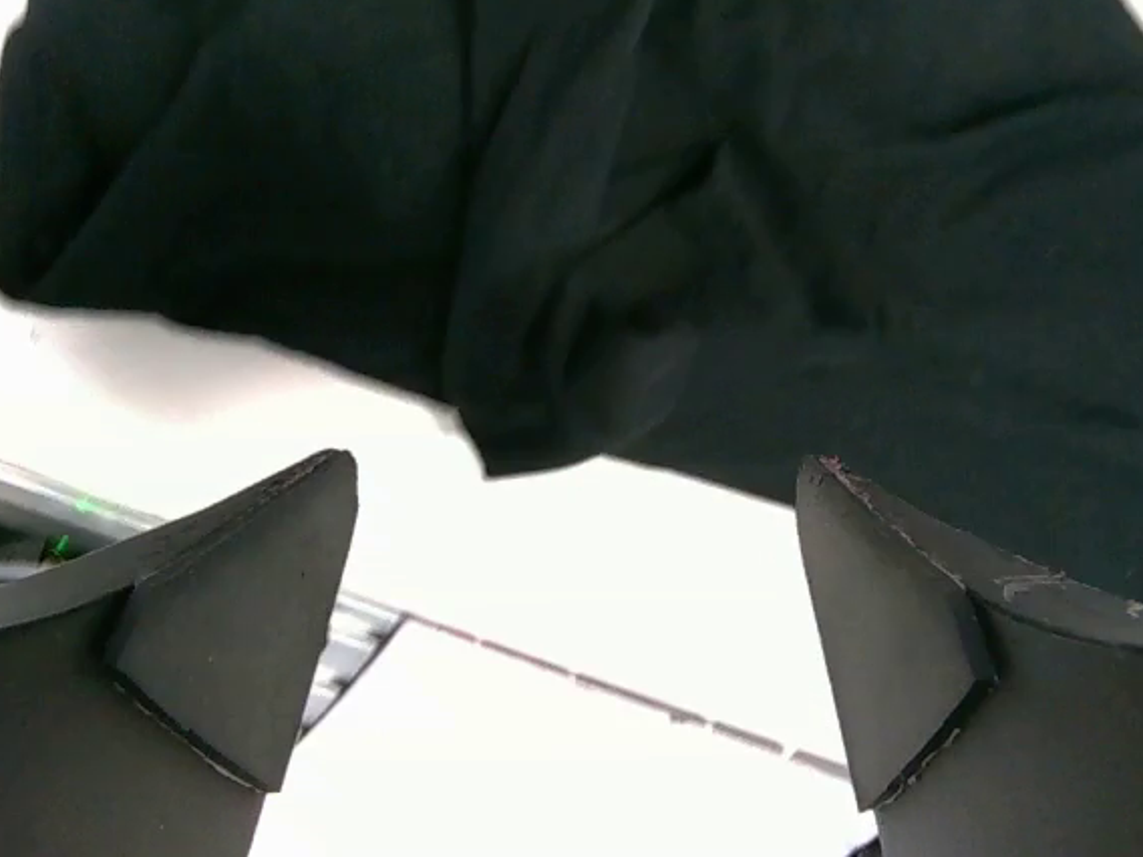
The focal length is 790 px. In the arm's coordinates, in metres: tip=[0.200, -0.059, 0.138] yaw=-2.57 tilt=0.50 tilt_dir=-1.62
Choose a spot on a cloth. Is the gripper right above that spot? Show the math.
Cloth: pixel (721, 188)
Where the gripper would land: (471, 267)
Error right in the picture ≈ 0.087 m
Error up in the picture ≈ 0.018 m
Picture right, in the arm's axes = (cos(yaw), sin(yaw)) = (cos(-2.57), sin(-2.57)) = (-0.841, -0.541)
Picture up, in the arm's axes = (-sin(yaw), cos(yaw)) = (0.541, -0.841)
Move = error right × picture right + error up × picture up = 0.087 × (-0.841, -0.541) + 0.018 × (0.541, -0.841) = (-0.063, -0.062) m
Goal = tip + move = (0.200, -0.059) + (-0.063, -0.062) = (0.137, -0.121) m
Length of the move = √((-0.063)² + (-0.062)²) = 0.088 m
Lined up (within 0.02 m)? 0.088 ≥ 0.02, so no
